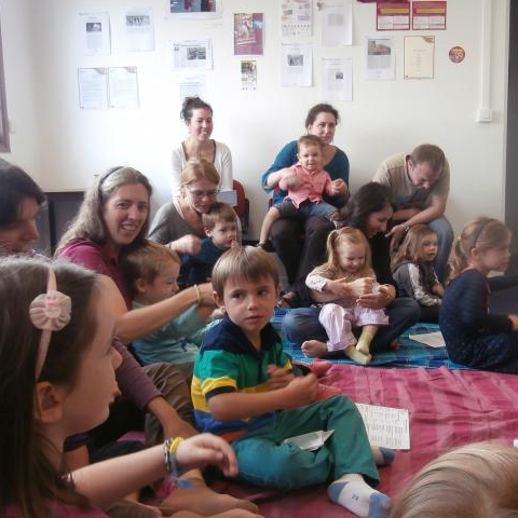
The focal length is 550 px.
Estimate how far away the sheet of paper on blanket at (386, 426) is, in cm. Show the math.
Endpoints: (359, 412), (409, 412)
True size ~ 15.9 cm
Size in the image = 409 - 359 = 50 px
Depth = focal length * true size / size in the image = 550 * 15.9 / 50 = 174.9 cm
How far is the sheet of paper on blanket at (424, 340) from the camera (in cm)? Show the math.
Endpoints: (409, 339), (442, 336)
True size ~ 17.1 cm
Size in the image = sqrt((442 - 409)**2 + (339 - 336)**2) = 33 px
Depth = focal length * true size / size in the image = 550 * 17.1 / 33 = 285.0 cm
